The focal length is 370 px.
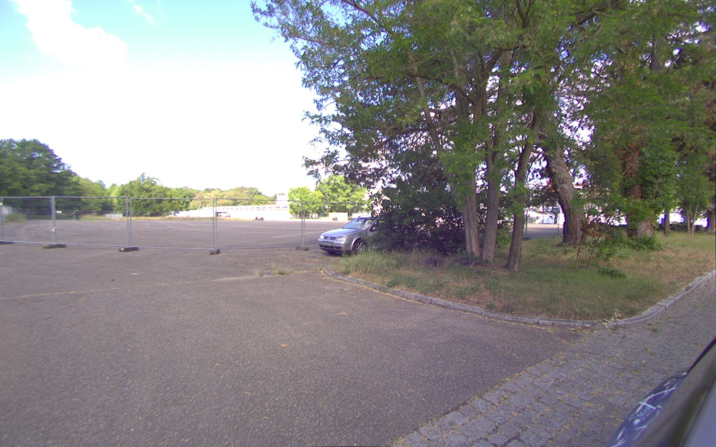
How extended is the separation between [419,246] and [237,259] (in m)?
5.75

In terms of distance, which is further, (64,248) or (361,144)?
(64,248)

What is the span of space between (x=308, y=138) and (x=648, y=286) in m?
8.69

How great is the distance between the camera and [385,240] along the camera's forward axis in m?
11.2

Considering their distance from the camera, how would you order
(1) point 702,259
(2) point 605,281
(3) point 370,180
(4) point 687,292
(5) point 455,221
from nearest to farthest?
1. (2) point 605,281
2. (4) point 687,292
3. (5) point 455,221
4. (1) point 702,259
5. (3) point 370,180

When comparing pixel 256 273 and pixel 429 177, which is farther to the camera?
pixel 429 177

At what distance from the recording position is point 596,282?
729 cm

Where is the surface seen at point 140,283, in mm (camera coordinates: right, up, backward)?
(-4547, -1314, -7902)

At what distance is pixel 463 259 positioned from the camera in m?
9.27

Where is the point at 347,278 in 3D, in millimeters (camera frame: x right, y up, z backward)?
(-131, -1324, -8605)

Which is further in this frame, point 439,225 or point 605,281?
point 439,225

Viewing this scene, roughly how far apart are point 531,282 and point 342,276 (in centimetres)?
407

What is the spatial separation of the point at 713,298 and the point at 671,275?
1.69m

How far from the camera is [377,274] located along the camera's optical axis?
828 cm

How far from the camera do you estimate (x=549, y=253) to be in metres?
12.4

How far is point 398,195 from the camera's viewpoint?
34.8ft

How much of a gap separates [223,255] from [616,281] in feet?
36.1

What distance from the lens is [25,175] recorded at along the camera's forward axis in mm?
71215

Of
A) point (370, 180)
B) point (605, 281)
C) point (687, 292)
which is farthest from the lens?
point (370, 180)

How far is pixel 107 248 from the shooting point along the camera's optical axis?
1468 centimetres

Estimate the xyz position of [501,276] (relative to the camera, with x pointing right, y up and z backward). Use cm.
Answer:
(328, -121, -816)

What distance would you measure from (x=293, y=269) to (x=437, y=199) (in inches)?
170

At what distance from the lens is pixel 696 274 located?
9524 millimetres
